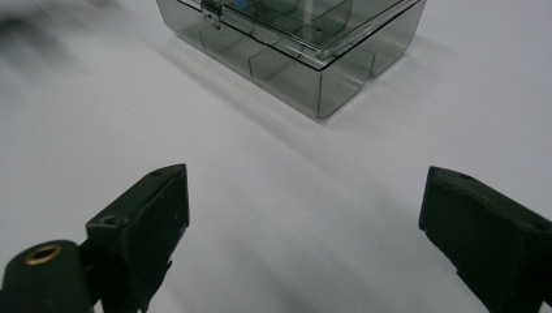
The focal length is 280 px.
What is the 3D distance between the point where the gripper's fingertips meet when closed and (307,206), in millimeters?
44

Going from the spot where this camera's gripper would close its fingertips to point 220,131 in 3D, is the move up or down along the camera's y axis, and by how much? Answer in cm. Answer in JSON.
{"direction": "up", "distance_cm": 2.3}

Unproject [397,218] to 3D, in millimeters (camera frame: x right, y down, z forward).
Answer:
(62, 31, 143)

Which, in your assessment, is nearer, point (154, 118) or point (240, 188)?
point (240, 188)

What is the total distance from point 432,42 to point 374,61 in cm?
8.5

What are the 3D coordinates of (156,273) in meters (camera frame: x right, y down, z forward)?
(-0.031, 0.030, 0.072)

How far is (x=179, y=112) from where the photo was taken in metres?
0.203

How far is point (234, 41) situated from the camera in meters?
0.190

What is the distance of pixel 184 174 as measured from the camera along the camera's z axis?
88 millimetres

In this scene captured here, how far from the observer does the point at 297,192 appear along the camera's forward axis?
0.511ft

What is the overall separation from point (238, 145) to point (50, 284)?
13.4cm

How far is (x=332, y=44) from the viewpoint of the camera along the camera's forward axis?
0.156 metres

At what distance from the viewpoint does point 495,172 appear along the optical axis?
0.156m

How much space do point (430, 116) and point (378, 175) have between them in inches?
2.47

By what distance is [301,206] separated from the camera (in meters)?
0.150

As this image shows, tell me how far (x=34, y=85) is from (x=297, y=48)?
231 millimetres

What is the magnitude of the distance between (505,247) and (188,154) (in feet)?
0.518

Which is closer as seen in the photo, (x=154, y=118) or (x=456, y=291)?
(x=456, y=291)

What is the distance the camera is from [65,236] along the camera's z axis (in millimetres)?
149

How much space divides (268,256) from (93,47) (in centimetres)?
26.4

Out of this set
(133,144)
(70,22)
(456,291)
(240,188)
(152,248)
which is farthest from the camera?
(70,22)

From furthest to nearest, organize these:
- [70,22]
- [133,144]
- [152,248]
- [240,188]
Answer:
[70,22]
[133,144]
[240,188]
[152,248]

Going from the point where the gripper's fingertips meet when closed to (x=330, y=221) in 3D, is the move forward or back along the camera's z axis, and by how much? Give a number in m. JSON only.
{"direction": "forward", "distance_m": 0.032}

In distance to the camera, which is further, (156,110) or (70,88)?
(70,88)

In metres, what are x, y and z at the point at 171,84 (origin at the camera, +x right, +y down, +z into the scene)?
(-0.083, -0.057, 0.224)

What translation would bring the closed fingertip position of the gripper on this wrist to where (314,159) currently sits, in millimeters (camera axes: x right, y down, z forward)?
(14, -5, 56)

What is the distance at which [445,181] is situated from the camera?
8.3 centimetres
